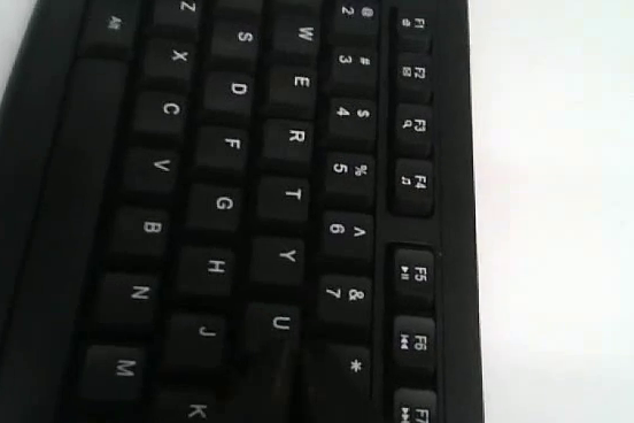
How far does the camera sit from the keyboard?

I'd estimate 16.2 centimetres.

I need the width of the key seen at (111, 378).

It's about 1.4 centimetres across.

Give me the direct distance from the key seen at (111, 378) to the keyboard seen at (218, 181).

Roughly 6.1 centimetres in a straight line.

